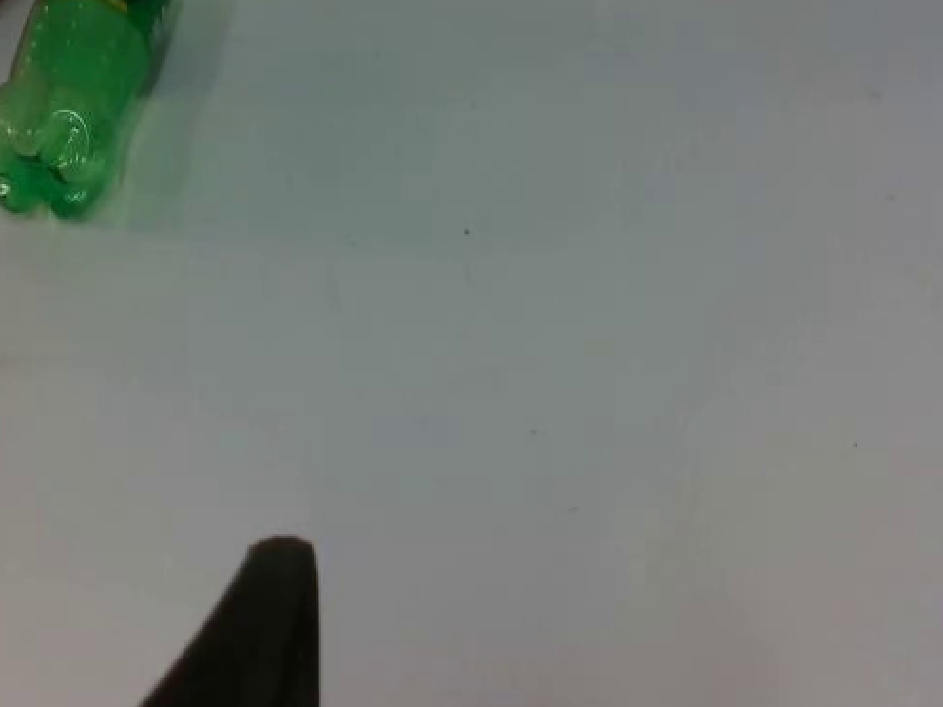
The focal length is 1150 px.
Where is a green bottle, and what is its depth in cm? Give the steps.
Location: (48, 139)
Opposite edges: (30, 15), (147, 73)
Size in the image = √((147 − 30)² + (73 − 15)²) = 131 px
True size ≈ 5.9 cm
Depth = focal length × true size / size in the image = 1150 × 5.9 / 131 = 51.8 cm
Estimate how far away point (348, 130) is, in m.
0.573
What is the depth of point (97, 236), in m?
0.528
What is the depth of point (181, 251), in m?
0.521
